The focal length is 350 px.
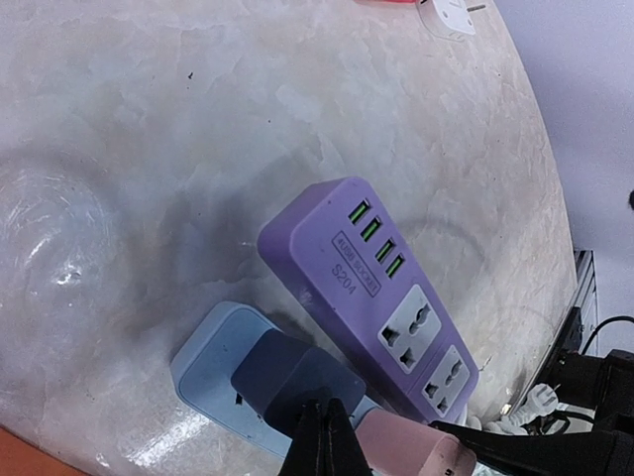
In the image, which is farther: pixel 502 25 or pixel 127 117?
pixel 502 25

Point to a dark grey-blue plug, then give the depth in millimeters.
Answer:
[297,382], 95 millimeters

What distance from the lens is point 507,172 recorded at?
0.908ft

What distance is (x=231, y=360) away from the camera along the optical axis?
0.386 ft

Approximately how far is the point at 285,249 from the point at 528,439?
0.122 m

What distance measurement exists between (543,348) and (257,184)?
0.367 m

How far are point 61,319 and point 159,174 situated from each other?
0.072 metres

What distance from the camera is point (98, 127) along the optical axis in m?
0.117

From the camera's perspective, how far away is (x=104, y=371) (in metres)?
0.117

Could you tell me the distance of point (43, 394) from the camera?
0.101 m

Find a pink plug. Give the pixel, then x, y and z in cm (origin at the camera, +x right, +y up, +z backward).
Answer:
[411, 451], at (3.6, -8.2, -11.5)

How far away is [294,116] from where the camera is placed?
0.540ft

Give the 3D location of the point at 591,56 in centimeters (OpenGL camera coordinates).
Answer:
(32.2, 21.4, -28.3)

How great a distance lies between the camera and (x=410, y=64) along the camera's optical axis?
0.211 m

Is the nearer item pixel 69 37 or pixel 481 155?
pixel 69 37

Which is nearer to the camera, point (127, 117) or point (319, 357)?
point (319, 357)

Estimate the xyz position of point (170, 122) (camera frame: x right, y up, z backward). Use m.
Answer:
(-0.062, 0.049, -0.133)

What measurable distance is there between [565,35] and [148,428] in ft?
1.684

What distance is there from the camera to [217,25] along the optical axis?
5.60 inches
